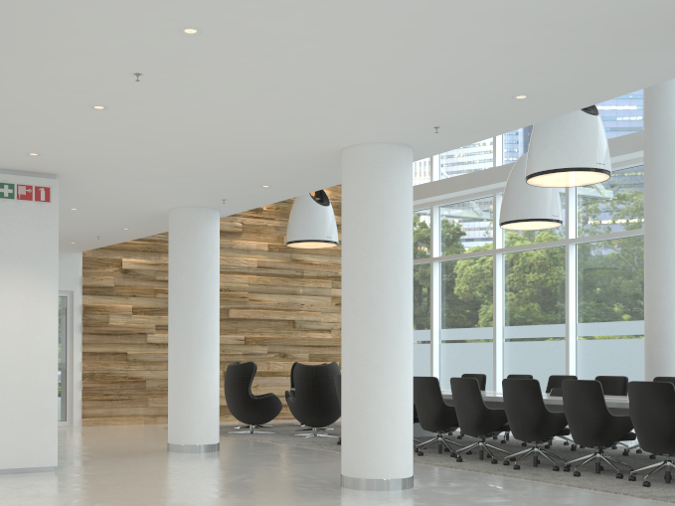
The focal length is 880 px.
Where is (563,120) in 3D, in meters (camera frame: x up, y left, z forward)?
(1.34, -2.31, 9.44)

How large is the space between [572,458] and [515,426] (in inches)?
54.1

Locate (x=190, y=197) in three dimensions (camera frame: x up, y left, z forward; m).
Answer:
(0.66, 1.75, 10.53)

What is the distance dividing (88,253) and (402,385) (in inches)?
365

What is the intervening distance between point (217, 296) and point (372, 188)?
153 inches

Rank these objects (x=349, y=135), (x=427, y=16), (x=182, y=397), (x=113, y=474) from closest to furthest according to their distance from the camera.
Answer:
(x=427, y=16), (x=349, y=135), (x=113, y=474), (x=182, y=397)

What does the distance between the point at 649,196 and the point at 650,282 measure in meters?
1.23

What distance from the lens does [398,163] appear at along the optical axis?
808cm

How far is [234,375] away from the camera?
44.4ft

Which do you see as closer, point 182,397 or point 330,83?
point 330,83

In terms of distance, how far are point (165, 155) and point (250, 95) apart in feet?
6.78

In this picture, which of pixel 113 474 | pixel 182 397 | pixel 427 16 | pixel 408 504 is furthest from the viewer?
pixel 182 397

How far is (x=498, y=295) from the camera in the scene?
16.2m

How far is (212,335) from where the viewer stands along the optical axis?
1107 centimetres

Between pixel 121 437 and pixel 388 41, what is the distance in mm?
9035

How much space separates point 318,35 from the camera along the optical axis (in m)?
5.48

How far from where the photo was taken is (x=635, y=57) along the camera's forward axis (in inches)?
235

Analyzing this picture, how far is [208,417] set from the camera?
10.9m

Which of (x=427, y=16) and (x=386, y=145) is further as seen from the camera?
(x=386, y=145)

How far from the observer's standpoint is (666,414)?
8014 millimetres

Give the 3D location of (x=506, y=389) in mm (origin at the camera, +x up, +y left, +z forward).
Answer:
(-1459, -1807, 9461)

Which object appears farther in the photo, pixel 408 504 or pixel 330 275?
pixel 330 275

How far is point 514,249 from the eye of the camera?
15.9 metres
